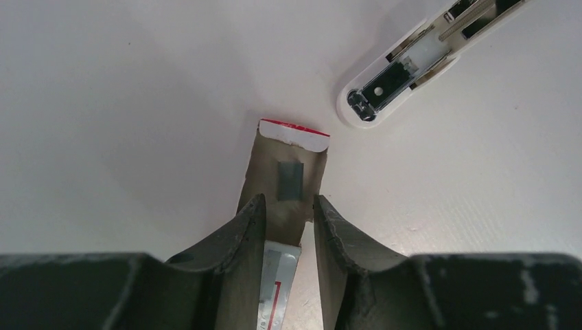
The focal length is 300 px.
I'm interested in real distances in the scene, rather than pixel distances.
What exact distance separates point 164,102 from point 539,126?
217 millimetres

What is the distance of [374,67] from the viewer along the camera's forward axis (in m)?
0.159

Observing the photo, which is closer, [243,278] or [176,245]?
[243,278]

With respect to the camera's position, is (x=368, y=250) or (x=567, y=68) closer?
(x=368, y=250)

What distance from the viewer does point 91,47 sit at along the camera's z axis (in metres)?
0.151

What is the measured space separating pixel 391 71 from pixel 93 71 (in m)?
0.154

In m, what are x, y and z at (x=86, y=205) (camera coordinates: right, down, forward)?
(-0.107, 0.020, 0.151)

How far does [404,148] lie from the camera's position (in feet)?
0.549

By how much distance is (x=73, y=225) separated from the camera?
0.493 ft

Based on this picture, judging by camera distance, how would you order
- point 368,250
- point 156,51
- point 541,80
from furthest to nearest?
point 541,80 > point 156,51 > point 368,250

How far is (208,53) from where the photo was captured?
0.157 m

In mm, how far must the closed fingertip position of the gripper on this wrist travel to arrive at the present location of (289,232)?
18

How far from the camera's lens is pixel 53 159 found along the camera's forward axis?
149 millimetres

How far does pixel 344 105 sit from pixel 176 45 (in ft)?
0.309

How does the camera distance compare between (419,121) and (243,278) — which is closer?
(243,278)

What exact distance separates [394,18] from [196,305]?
0.574 feet

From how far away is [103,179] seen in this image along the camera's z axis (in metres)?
0.152

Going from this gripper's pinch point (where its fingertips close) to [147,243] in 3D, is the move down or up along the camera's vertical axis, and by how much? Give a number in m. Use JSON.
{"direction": "down", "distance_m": 0.022}

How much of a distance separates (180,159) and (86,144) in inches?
1.89

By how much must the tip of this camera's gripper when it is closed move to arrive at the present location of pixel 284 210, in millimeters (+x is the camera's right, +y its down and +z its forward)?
(-3, 5, 6)

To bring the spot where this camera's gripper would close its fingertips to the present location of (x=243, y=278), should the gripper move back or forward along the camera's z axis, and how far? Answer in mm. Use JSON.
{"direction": "back", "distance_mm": 69}

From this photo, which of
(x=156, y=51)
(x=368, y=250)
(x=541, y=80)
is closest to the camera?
(x=368, y=250)

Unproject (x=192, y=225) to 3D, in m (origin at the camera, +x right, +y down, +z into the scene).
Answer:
(-0.053, 0.030, 0.156)

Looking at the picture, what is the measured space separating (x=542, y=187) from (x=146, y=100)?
0.761 ft

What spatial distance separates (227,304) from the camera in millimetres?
63

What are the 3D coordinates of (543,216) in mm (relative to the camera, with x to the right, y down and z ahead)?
(150, 30, 176)

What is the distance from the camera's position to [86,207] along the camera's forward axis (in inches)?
5.93
